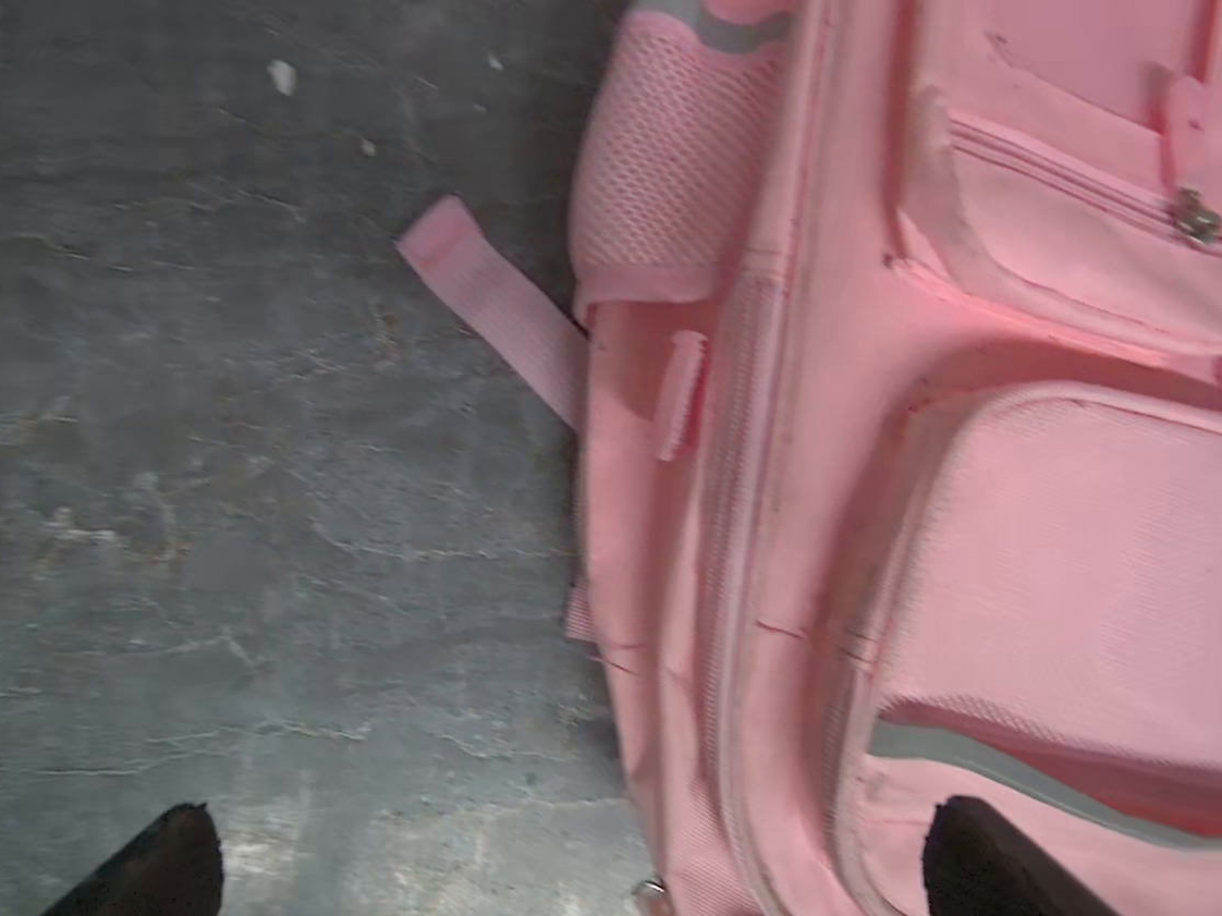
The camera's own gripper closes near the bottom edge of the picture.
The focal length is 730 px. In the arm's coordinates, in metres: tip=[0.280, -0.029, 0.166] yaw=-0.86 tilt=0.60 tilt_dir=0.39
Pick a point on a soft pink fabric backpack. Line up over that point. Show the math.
Soft pink fabric backpack: pixel (1089, 241)
Where the gripper would land: (472, 648)
Offset right in the image ≈ 0.147 m
Offset up in the image ≈ 0.107 m
Image right, in the arm's axes = (cos(yaw), sin(yaw)) = (cos(-0.86), sin(-0.86)) = (0.652, -0.758)
Image up, in the arm's axes = (-sin(yaw), cos(yaw)) = (0.758, 0.652)
Move = offset right * image right + offset up * image up = 0.147 * (0.652, -0.758) + 0.107 * (0.758, 0.652) = (0.177, -0.042) m
New position = tip + move = (0.280, -0.029) + (0.177, -0.042) = (0.457, -0.071) m
Distance to move = sqrt(0.177^2 + (-0.042)^2) = 0.182 m
Lined up already (within 0.02 m)? 0.182 >= 0.02, so no
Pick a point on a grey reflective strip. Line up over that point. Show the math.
Grey reflective strip: pixel (900, 740)
Where the gripper would land: (472, 648)
Offset right in the image ≈ 0.098 m
Offset up in the image ≈ -0.010 m
Image right, in the arm's axes = (cos(yaw), sin(yaw)) = (cos(-0.86), sin(-0.86)) = (0.652, -0.758)
Image up, in the arm's axes = (-sin(yaw), cos(yaw)) = (0.758, 0.652)
Move = offset right * image right + offset up * image up = 0.098 * (0.652, -0.758) + (-0.010) * (0.758, 0.652) = (0.056, -0.081) m
New position = tip + move = (0.280, -0.029) + (0.056, -0.081) = (0.336, -0.110) m
Distance to move = sqrt(0.056^2 + (-0.081)^2) = 0.098 m
Lined up already (within 0.02 m)? 0.098 >= 0.02, so no
